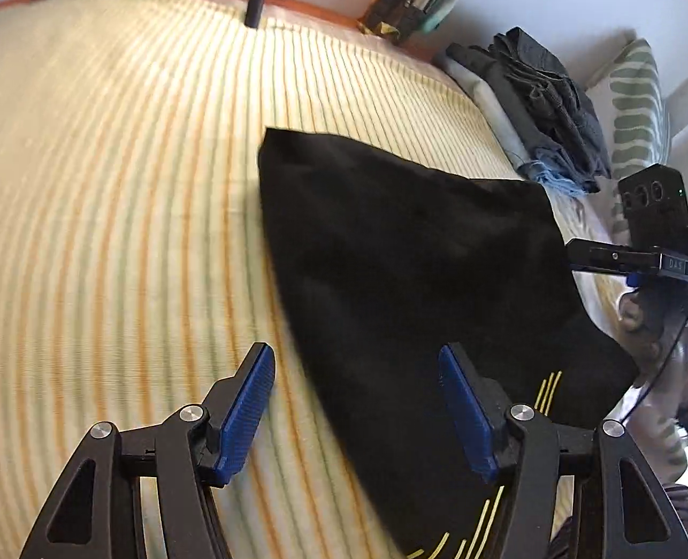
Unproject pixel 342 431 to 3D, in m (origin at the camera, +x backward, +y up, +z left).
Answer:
(-0.111, -0.056, 0.001)

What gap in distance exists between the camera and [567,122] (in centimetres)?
28.7

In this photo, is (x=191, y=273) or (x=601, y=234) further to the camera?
(x=601, y=234)

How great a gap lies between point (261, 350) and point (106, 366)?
5.7 cm

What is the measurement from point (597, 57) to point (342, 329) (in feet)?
2.77

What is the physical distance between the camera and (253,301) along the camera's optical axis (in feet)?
0.41

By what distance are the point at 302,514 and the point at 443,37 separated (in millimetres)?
593

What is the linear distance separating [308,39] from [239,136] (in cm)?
17.1

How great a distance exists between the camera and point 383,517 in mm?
102

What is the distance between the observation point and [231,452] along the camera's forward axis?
68 mm

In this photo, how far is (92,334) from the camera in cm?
8.9

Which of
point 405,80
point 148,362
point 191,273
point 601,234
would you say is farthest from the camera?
point 601,234

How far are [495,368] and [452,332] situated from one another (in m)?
0.04

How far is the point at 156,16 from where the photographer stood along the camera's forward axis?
0.563 ft

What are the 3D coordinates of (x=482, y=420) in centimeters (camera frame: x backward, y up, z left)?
(-7.1, -3.5, -3.4)

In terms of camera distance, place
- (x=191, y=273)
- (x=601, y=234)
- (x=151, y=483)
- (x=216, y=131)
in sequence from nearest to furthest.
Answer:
(x=151, y=483) < (x=191, y=273) < (x=216, y=131) < (x=601, y=234)

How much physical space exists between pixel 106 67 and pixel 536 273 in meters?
0.30

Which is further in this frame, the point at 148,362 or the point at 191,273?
the point at 191,273

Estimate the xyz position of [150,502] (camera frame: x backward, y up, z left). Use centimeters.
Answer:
(-7.4, -7.3, 6.3)

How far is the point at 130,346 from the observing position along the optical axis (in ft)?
0.31

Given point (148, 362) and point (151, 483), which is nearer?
point (151, 483)

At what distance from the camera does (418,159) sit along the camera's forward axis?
0.23 meters

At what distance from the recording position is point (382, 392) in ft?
0.37
